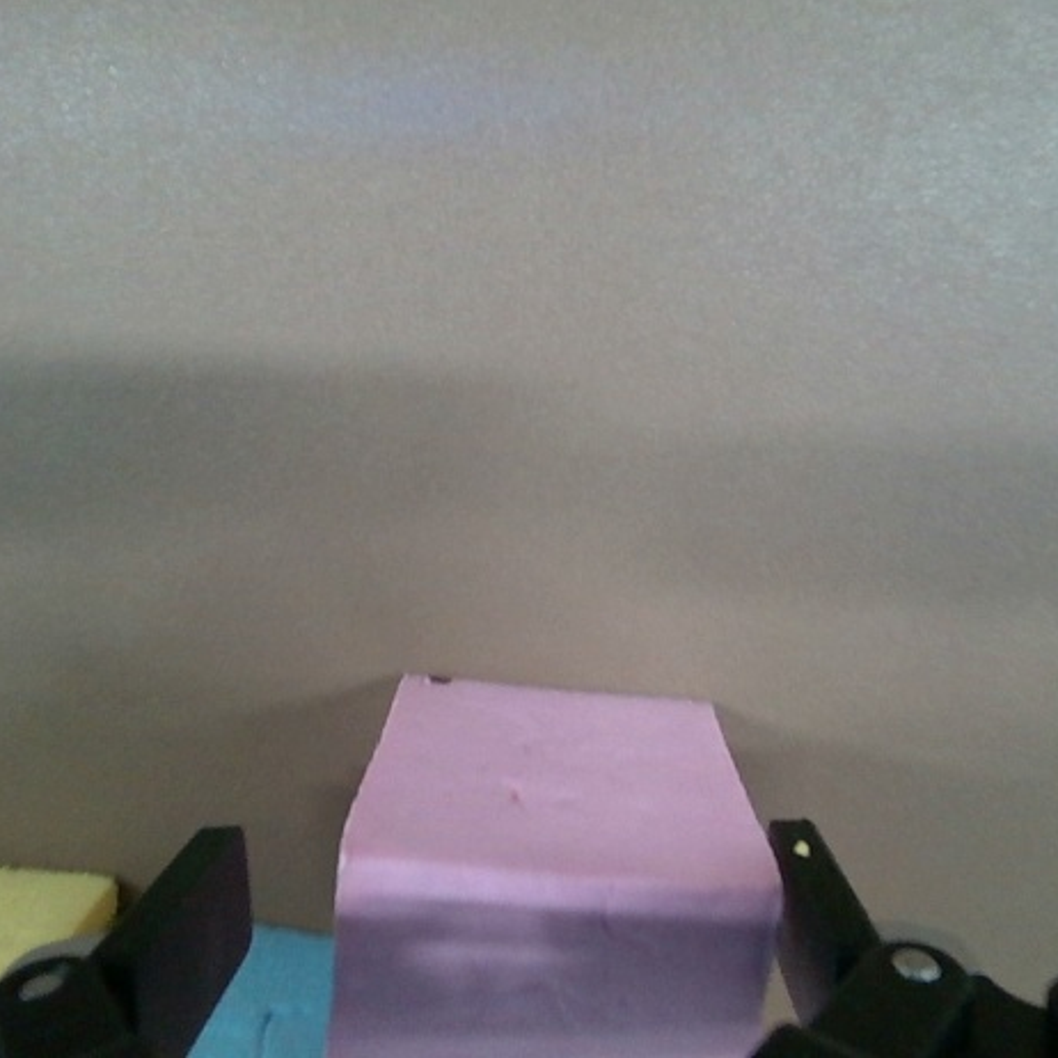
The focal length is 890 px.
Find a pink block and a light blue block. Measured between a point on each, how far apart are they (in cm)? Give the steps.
Pink block: at (559, 891), depth ≈ 12.1 cm
Light blue block: at (271, 1013), depth ≈ 15.8 cm
Offset in the image plane ≈ 6.5 cm
Depth offset = 15.8 − 12.1 = 3.7 cm
Total distance = √(offset in the image plane² + depth offset²) = √(6.5² + 3.7²) = 7.5 cm
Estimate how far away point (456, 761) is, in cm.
14.7
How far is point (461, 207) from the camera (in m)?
0.16
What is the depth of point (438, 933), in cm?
12.1
